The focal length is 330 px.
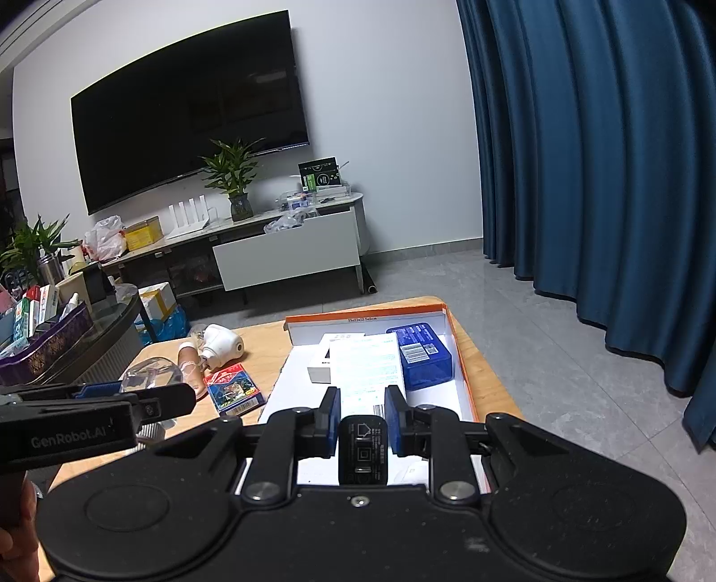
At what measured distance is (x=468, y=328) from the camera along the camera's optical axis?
1.19 m

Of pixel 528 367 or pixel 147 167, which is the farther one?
pixel 147 167

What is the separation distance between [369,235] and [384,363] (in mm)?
1612

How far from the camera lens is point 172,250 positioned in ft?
4.62

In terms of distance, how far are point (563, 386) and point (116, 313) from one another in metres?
1.19

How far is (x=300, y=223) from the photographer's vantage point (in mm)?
1342

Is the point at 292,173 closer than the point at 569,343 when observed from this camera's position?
No

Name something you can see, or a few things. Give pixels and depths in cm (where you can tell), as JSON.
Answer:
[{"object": "blue case", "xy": [423, 354], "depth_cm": 37.0}, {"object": "round glass side table", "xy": [92, 335]}, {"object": "TV stand", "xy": [287, 260], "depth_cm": 136.9}, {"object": "box", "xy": [458, 354], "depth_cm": 35.0}, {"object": "black charger plug", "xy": [363, 452], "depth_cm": 11.0}]

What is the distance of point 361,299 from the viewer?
60.73 inches

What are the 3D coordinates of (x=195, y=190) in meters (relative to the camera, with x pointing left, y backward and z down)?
(0.901, -1.585, -0.676)

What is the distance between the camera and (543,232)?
120.5 centimetres

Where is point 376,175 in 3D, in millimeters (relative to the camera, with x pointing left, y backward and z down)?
(-89, -1691, -748)

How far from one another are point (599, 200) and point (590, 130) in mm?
243

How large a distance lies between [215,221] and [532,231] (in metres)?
1.58

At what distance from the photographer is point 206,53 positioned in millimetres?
1214

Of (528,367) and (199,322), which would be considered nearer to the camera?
(528,367)

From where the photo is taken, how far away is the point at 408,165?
65.69 inches

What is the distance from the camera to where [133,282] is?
4.640 ft
